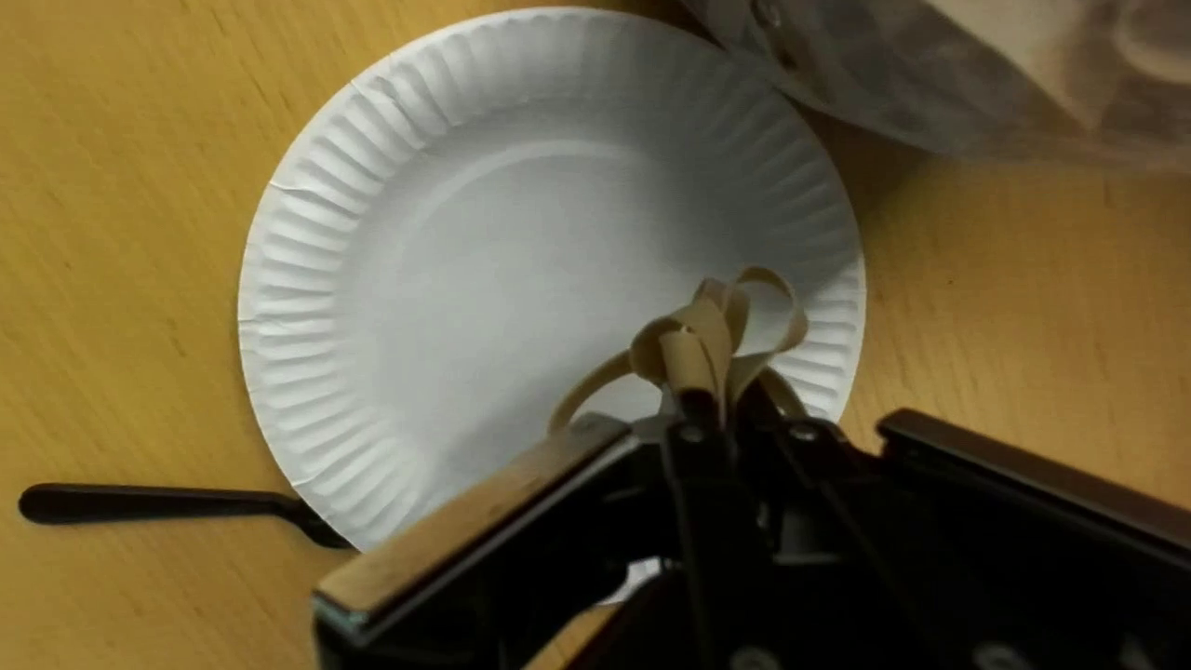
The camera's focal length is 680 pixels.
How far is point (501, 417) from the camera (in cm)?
27.1
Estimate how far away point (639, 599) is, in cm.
8.9
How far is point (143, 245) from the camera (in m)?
0.24
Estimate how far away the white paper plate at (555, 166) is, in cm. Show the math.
True span ≈ 21.7 cm
Opposite edges: (240, 333), (833, 169)
Span in the image = sqrt((833 - 240)^2 + (333 - 169)^2) = 615 px
Distance = focal length * true span / span in the image = 680 * 21.7 / 615 = 24.0 cm
